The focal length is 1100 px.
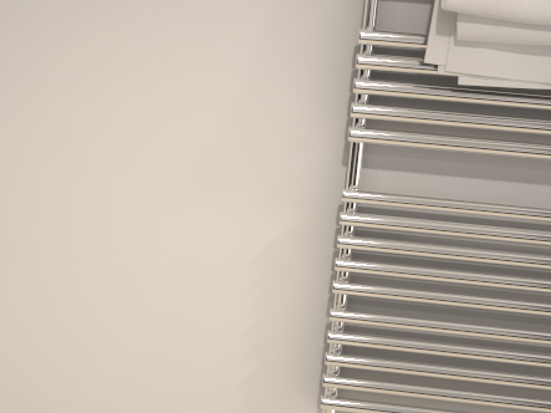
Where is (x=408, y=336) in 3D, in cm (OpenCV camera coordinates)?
(19, 19, 169)

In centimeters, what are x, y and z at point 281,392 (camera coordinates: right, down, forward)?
(1, 28, 172)

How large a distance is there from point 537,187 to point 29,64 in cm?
75

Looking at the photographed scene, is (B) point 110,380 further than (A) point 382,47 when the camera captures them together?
Yes

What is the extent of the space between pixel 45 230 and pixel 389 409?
571mm

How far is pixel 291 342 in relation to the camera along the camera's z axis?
66.9 inches

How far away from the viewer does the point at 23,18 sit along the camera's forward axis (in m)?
1.55

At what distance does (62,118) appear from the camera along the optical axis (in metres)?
1.60

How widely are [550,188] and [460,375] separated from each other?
297 mm

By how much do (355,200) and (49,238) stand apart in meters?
0.46

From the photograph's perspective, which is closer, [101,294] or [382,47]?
[382,47]

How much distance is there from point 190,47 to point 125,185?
231 mm

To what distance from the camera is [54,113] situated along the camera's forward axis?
5.23 ft

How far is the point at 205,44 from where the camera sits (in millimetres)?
1560

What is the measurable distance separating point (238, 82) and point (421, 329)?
0.44 meters

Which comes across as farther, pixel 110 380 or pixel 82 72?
pixel 110 380

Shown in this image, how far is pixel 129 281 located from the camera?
1.67 metres

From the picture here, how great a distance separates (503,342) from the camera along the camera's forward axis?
1.69 m

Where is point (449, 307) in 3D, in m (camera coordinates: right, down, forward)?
(0.25, 0.15, 1.68)

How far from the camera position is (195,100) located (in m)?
1.59

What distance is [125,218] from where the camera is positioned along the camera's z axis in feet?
5.39
